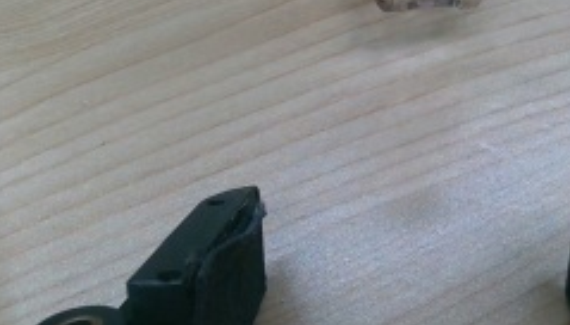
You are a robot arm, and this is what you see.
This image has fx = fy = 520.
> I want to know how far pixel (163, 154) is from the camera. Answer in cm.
12.9
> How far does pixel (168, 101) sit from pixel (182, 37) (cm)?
2.3
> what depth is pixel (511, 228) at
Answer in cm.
10.6
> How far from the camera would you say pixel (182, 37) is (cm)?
15.1
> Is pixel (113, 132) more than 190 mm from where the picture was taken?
No
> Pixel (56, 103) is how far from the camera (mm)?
142
